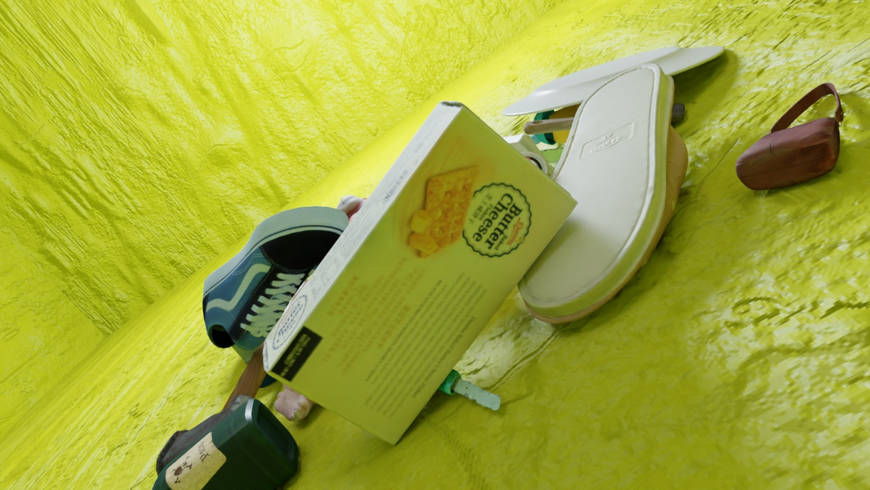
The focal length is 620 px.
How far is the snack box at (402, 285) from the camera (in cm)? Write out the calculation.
Edges: (512, 147), (320, 404)
Physical size parallel to the image plane ≈ 21.7 cm
Apparent size = sqrt((512 - 320)^2 + (404 - 147)^2) = 321 px
Distance = focal length * physical size / apparent size = 620 * 21.7 / 321 = 41.9 cm
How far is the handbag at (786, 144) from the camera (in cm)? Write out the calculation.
Edges: (744, 184), (838, 95)
Physical size parallel to the image plane ≈ 8.4 cm
Apparent size = sqrt((838 - 744)^2 + (184 - 95)^2) = 129 px
Distance = focal length * physical size / apparent size = 620 * 8.4 / 129 = 40.4 cm
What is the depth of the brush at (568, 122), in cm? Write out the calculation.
Edges: (524, 126), (685, 112)
Physical size parallel to the image plane ≈ 15.3 cm
Apparent size = sqrt((685 - 524)^2 + (126 - 112)^2) = 162 px
Distance = focal length * physical size / apparent size = 620 * 15.3 / 162 = 58.6 cm
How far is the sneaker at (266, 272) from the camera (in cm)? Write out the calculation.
Edges: (322, 206), (218, 347)
Physical size parallel to the image plane ≈ 17.5 cm
Apparent size = sqrt((322 - 218)^2 + (347 - 206)^2) = 175 px
Distance = focal length * physical size / apparent size = 620 * 17.5 / 175 = 62.0 cm
